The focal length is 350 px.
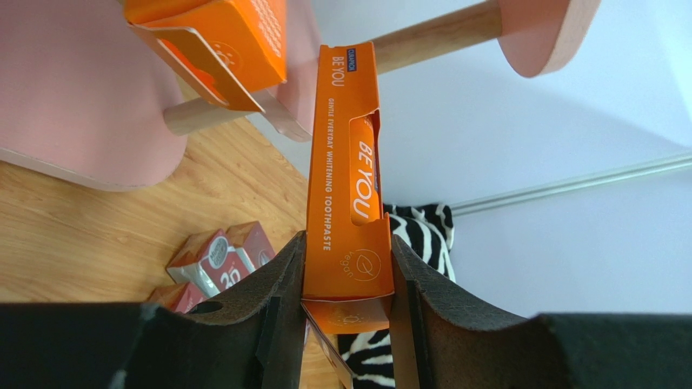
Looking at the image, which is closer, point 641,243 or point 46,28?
point 46,28

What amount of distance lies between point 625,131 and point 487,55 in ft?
1.48

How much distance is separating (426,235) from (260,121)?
0.52 meters

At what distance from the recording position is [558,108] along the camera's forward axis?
0.65 m

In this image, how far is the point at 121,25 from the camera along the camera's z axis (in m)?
0.32

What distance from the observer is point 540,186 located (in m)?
0.94

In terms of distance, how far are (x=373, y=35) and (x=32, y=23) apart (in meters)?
0.34

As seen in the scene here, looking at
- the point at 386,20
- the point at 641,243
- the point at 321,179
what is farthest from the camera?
the point at 641,243

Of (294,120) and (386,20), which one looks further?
(386,20)

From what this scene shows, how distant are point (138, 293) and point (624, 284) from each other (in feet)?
3.24

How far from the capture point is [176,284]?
318mm

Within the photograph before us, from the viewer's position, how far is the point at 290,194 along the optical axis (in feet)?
2.21

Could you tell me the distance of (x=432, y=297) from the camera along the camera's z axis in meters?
0.08

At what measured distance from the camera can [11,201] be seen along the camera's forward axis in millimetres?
230

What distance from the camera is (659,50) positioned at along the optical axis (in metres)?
0.54

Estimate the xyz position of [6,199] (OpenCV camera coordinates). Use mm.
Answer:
(-226, 1, 228)

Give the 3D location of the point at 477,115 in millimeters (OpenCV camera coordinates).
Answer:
(232, -151, 642)

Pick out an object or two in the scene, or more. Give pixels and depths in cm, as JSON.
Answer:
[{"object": "wooden peg", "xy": [438, 40], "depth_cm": 28.3}]
